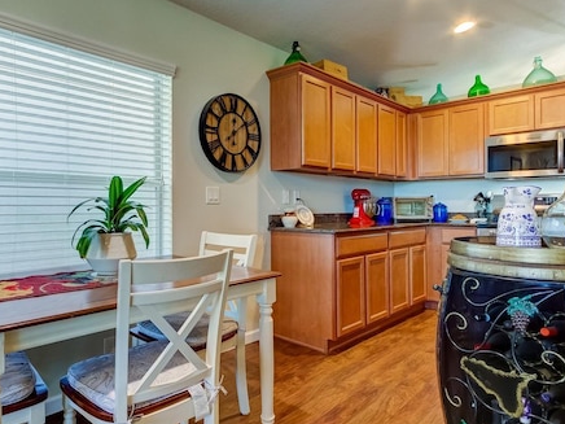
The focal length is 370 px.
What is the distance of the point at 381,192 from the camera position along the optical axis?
4548 mm

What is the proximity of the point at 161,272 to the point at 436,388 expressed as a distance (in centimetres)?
192

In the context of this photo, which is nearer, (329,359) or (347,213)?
(329,359)

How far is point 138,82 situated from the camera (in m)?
2.19

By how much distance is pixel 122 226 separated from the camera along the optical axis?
1.59 metres

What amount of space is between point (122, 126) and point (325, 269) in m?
1.71

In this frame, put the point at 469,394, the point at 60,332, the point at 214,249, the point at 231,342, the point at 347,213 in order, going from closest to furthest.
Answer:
the point at 60,332
the point at 469,394
the point at 231,342
the point at 214,249
the point at 347,213

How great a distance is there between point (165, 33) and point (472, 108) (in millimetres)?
3165

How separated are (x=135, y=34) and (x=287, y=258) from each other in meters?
1.93

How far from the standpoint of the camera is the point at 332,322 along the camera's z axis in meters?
2.78

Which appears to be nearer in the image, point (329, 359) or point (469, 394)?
point (469, 394)

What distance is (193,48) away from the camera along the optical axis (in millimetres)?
2483

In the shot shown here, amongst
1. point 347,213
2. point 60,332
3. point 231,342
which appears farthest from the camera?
point 347,213

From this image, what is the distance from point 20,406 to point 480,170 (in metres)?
4.14

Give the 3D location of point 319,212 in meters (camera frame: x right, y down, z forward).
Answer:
(0.33, -0.01, 3.62)

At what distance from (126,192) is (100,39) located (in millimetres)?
1059

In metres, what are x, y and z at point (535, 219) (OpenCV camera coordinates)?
(0.84, 0.02, 1.37)

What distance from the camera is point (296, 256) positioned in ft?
9.74

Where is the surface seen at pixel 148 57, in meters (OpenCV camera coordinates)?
(-0.84, -0.96, 2.19)

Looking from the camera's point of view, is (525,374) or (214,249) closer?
(525,374)

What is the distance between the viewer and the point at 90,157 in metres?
1.98

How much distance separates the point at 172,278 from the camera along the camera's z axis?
3.69 ft

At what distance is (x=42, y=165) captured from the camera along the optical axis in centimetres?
179
